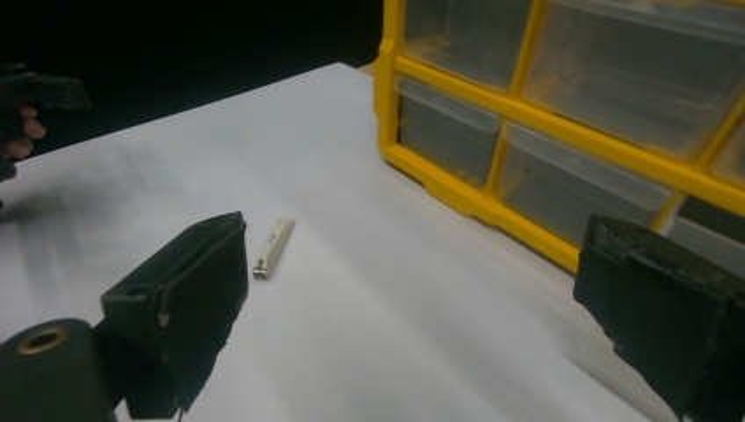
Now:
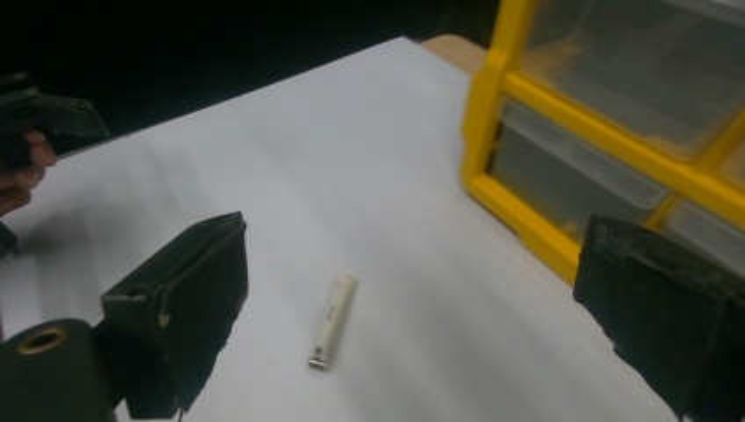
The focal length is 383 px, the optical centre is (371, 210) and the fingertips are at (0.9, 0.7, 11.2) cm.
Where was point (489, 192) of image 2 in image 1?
[400, 155]
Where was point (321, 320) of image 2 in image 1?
[264, 241]
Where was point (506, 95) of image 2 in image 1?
[399, 73]
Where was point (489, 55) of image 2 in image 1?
[381, 44]
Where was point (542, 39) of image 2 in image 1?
[419, 32]
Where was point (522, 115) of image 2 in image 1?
[412, 85]
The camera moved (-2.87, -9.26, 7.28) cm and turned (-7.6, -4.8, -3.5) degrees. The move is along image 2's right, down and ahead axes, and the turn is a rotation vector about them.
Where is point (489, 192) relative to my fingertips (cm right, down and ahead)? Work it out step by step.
Same point in image 1: (400, 155)
Lens distortion: small
Without the rotation = (400, 155) rotated by (7.6, 4.8, 3.5) degrees = (439, 104)
Disparity in y = 104 − 192 = -88 px
Pixels from centre = 104 − 210 = -106 px
Depth = (focal length × move down − pixels from centre × move ahead) ÷ disparity = (383 × (-9.26) − (-106) × 7.28) ÷ (-88) = (-3546.58 − (-771.68)) ÷ (-88) = -2774.9 ÷ (-88) = 31.5 cm
Right of the camera = (x − centre x) × depth ÷ focal length = (489 − 371) × 31.5 ÷ 383 = 9.7 cm
Down from the camera = (y − centre y) × depth ÷ focal length = (192 − 210) × 31.5 ÷ 383 = -1.5 cm
Offset = (right, down, depth) − fingertips = (9.7, -1.5, 31.5) − (0.9, 0.7, 11.2) = (8.8, -2.2, 20.3) cm
Is that point where the fingertips would close? no
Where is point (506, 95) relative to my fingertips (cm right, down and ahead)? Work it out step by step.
Same point in image 1: (399, 73)
Lens distortion: small
Without the rotation = (399, 73) rotated by (7.6, 4.8, 3.5) degrees = (445, 14)
Disparity in y = 14 − 95 = -81 px
Pixels from centre = 14 − 210 = -196 px
Depth = (focal length × move down − pixels from centre × move ahead) ÷ disparity = (383 × (-9.26) − (-196) × 7.28) ÷ (-81) = (-3546.58 − (-1426.88)) ÷ (-81) = -2119.7 ÷ (-81) = 26.2 cm
Right of the camera = (x − centre x) × depth ÷ focal length = (506 − 371) × 26.2 ÷ 383 = 9.2 cm
Down from the camera = (y − centre y) × depth ÷ focal length = (95 − 210) × 26.2 ÷ 383 = -7.9 cm
Offset = (right, down, depth) − fingertips = (9.2, -7.9, 26.2) − (0.9, 0.7, 11.2) = (8.3, -8.6, 15.0) cm
Is that point where the fingertips would close? no
